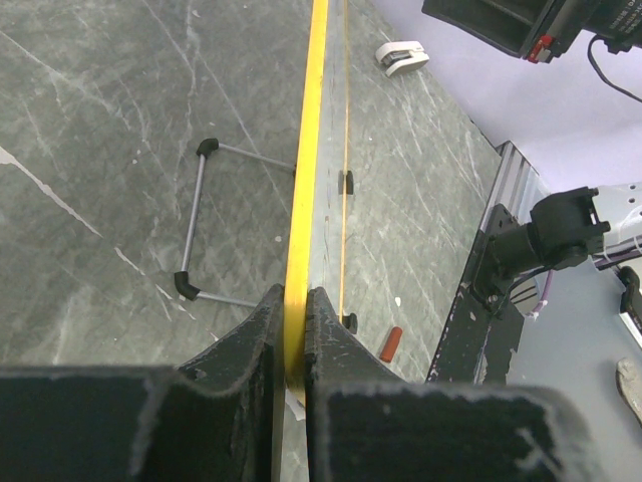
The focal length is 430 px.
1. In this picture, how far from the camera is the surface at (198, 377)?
about 73 millimeters
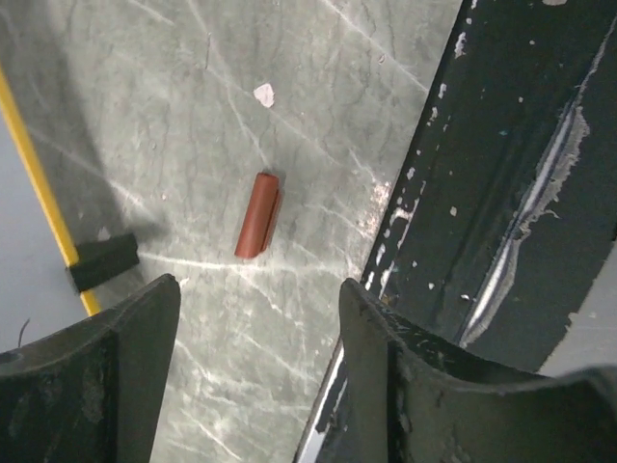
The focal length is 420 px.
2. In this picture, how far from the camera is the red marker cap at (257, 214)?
about 198 millimeters
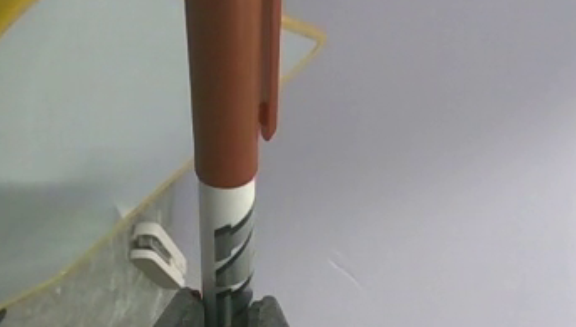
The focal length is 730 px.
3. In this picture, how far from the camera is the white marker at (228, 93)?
about 115 millimeters
